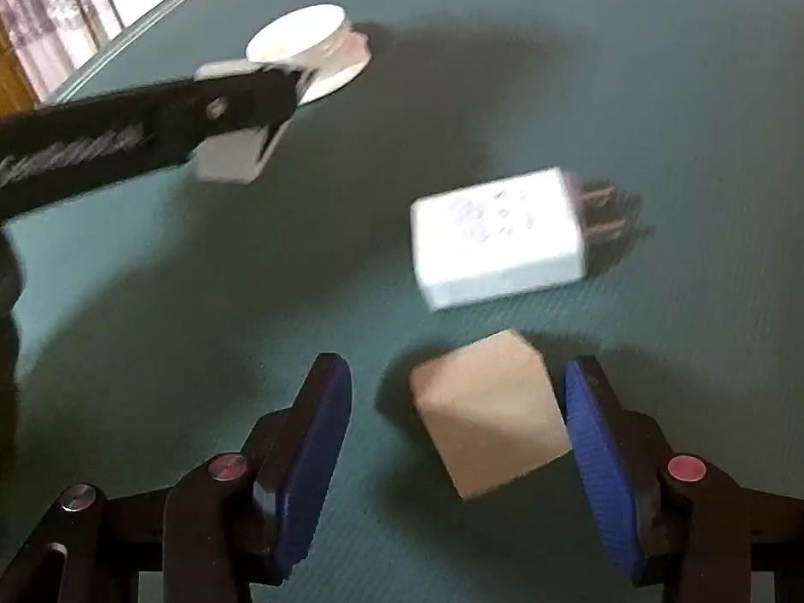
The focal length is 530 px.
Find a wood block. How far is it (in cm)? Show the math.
Pixel: (491, 424)
Edges: (430, 437), (553, 388)
Apparent size = sqrt((553 - 430)^2 + (437 - 388)^2) = 132 px
Actual size: about 3.2 cm
Distance = focal length * actual size / apparent size = 530 * 3.2 / 132 = 12.8 cm
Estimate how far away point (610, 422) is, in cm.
8.8
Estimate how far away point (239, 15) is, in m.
0.330
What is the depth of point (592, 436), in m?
0.090
